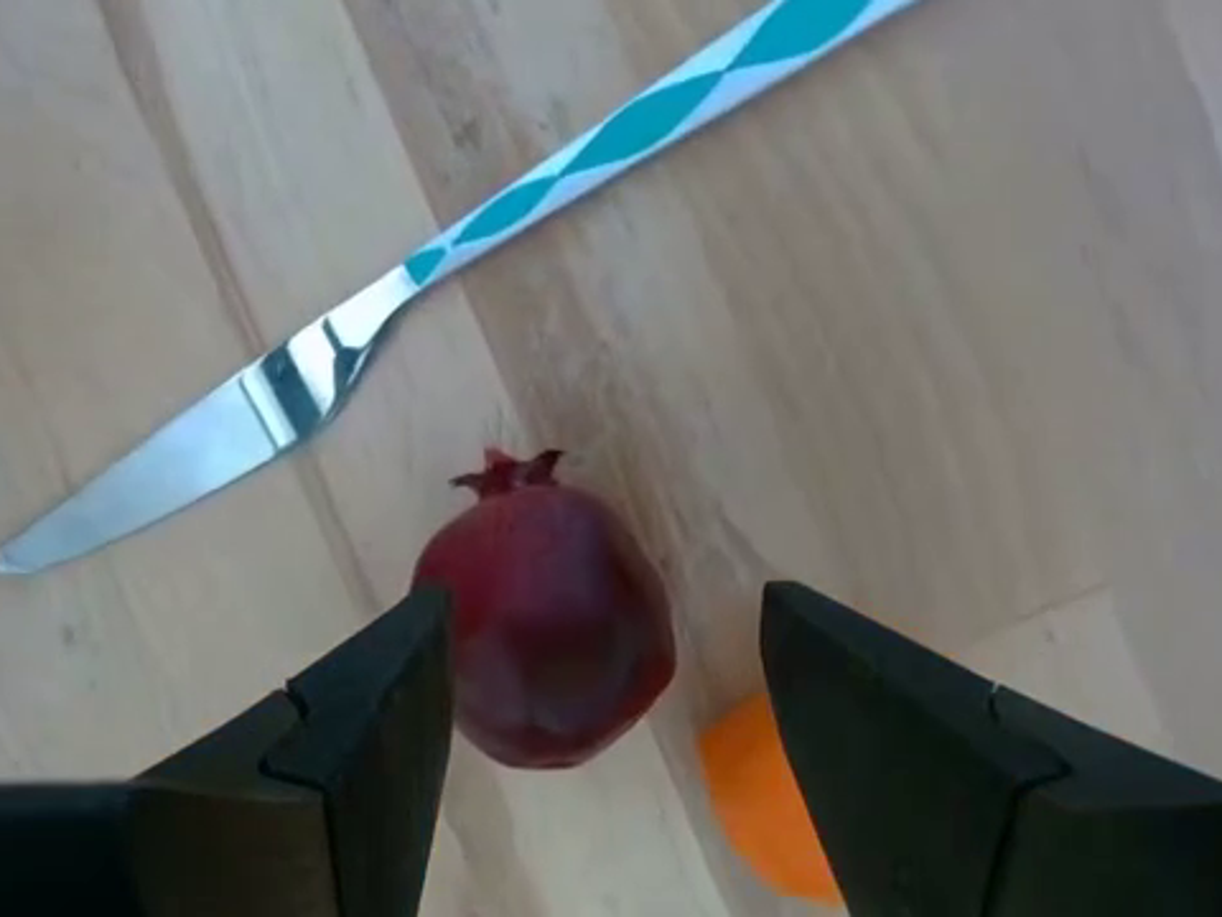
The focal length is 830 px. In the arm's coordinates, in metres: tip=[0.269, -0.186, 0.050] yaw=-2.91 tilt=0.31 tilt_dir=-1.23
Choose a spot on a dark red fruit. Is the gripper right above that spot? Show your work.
Dark red fruit: at (548, 635)
Going straight down, the gripper lands at: (598, 585)
Error right in the image ≈ -0.008 m
Error up in the image ≈ -0.006 m
Image right, in the arm's axes = (cos(yaw), sin(yaw)) = (cos(-2.91), sin(-2.91)) = (-0.973, -0.230)
Image up, in the arm's axes = (-sin(yaw), cos(yaw)) = (0.230, -0.973)
Move = error right × image right + error up × image up = -0.008 × (-0.973, -0.230) + (-0.006) × (0.230, -0.973) = (0.006, 0.008) m
Target = tip + move = (0.269, -0.186) + (0.006, 0.008) = (0.275, -0.178) m
Length of the move = √(0.006² + 0.008²) = 0.010 m
Lined up (within 0.02 m)? 0.010 < 0.02, so yes
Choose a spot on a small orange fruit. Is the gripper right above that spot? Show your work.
Small orange fruit: at (765, 803)
Going straight down, the gripper lands at: (598, 585)
Error right in the image ≈ 0.031 m
Error up in the image ≈ -0.043 m
Image right, in the arm's axes = (cos(yaw), sin(yaw)) = (cos(-2.91), sin(-2.91)) = (-0.973, -0.230)
Image up, in the arm's axes = (-sin(yaw), cos(yaw)) = (0.230, -0.973)
Move = error right × image right + error up × image up = 0.031 × (-0.973, -0.230) + (-0.043) × (0.230, -0.973) = (-0.040, 0.035) m
Target = tip + move = (0.269, -0.186) + (-0.040, 0.035) = (0.229, -0.151) m
Length of the move = √((-0.040)² + 0.035²) = 0.053 m
Lined up (within 0.02 m)? 0.053 ≥ 0.02, so no
